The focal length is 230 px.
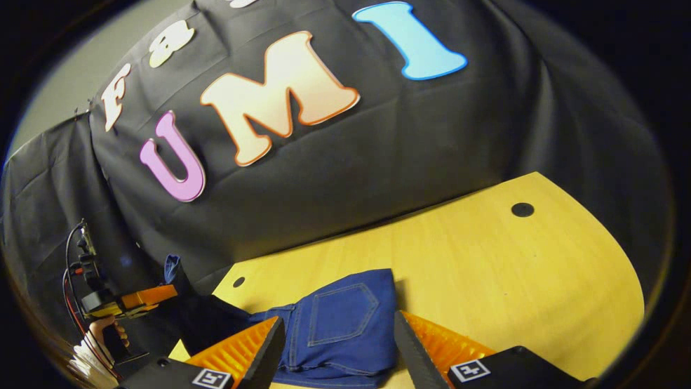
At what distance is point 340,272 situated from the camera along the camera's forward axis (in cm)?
50.2

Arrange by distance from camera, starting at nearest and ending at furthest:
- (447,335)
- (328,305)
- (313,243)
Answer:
1. (447,335)
2. (328,305)
3. (313,243)

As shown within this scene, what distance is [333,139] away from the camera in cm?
52.7

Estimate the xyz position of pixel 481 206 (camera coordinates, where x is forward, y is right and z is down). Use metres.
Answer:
(0.491, 0.339, 0.021)

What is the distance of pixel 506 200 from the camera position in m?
0.459

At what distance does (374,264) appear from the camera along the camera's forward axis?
48.3 cm

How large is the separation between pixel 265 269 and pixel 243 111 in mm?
539

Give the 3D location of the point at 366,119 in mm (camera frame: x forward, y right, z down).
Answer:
(499, 50, -198)

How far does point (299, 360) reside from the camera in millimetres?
247

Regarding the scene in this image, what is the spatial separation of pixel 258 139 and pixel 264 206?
0.219m

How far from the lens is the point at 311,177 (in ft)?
1.877

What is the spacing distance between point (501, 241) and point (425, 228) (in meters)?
0.195

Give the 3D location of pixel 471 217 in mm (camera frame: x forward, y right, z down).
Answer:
(474, 297, 52)

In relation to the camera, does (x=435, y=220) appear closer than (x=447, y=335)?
No

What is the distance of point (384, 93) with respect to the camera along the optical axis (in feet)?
1.544

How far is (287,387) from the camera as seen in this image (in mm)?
232

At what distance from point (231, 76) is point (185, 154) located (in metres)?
0.298

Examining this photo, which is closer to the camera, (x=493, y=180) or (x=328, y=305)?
(x=328, y=305)

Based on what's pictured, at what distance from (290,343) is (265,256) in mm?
495

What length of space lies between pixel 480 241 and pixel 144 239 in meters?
1.262

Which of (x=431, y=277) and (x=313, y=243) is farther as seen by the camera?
(x=313, y=243)

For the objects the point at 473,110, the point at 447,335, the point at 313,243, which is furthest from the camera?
the point at 313,243

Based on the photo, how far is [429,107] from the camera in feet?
1.543
